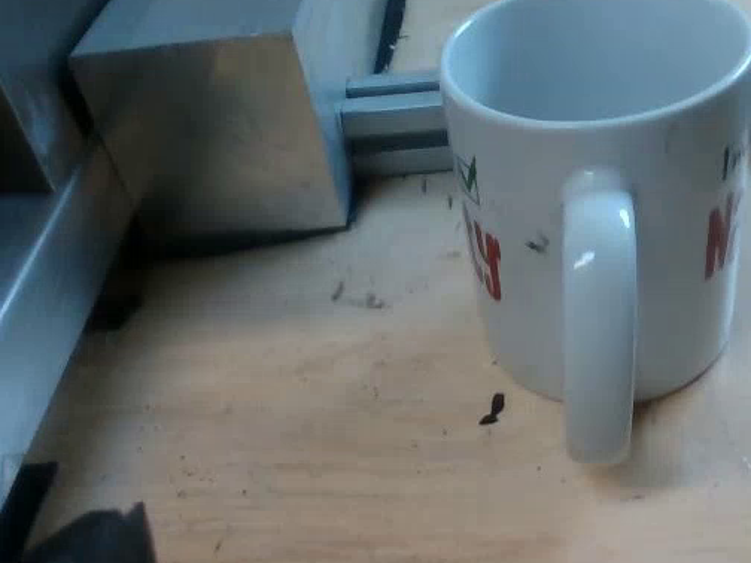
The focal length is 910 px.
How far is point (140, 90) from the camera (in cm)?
31.3
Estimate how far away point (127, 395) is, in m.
0.307
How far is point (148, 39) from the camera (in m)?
0.307
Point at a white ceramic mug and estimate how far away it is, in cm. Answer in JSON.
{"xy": [601, 96], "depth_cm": 28.7}
